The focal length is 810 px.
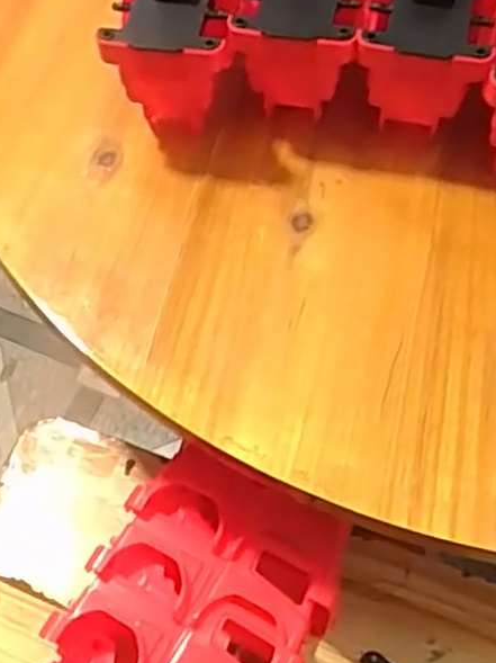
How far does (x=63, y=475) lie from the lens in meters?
0.625

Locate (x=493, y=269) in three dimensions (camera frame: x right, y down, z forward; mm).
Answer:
(152, -39, 505)

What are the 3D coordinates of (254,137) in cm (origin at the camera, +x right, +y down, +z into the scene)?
(0.5, -13.5, 56.2)

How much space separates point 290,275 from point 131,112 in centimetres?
17.7

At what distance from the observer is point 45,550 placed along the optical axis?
59.3 centimetres

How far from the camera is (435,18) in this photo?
0.494m

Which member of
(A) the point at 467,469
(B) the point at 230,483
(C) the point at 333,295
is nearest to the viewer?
(A) the point at 467,469

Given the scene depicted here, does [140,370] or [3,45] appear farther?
[3,45]

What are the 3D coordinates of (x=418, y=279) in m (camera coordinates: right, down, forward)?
(0.105, -0.032, 0.500)

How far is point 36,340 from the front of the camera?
1.291m

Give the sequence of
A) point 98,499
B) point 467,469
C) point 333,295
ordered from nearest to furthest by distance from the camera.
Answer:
point 467,469, point 333,295, point 98,499

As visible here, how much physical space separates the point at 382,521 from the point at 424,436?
56 mm

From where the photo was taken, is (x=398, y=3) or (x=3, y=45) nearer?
(x=398, y=3)

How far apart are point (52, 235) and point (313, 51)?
0.670ft

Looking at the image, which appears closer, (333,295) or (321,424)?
(321,424)

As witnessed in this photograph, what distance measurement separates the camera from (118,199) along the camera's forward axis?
21.29 inches

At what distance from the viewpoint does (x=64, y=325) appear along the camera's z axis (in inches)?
19.34

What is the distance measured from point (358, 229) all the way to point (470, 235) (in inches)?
2.81

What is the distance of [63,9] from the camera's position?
631 mm

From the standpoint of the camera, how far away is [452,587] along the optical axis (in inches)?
22.90

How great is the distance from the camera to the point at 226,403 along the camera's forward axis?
456mm

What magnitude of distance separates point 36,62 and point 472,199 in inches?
13.46

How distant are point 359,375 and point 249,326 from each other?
0.072 metres
